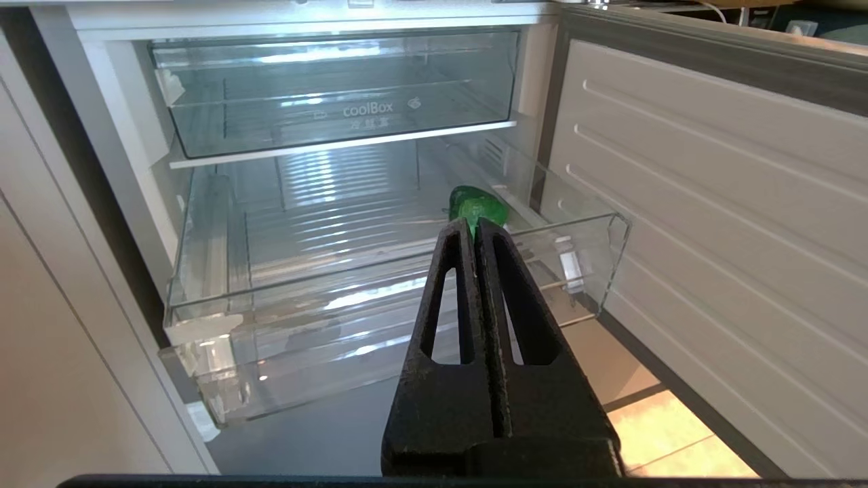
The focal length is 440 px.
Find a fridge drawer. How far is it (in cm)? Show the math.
Location: (263, 93)
Edges: (165, 99), (512, 84)
Span in the image = sqrt((512 - 165)**2 + (99 - 84)**2) = 347 px
Real span ~ 43.2 cm
Depth = focal length * real span / span in the image = 440 * 43.2 / 347 = 54.8 cm
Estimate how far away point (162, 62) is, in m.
0.440
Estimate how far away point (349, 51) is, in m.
0.509
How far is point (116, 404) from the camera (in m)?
0.633
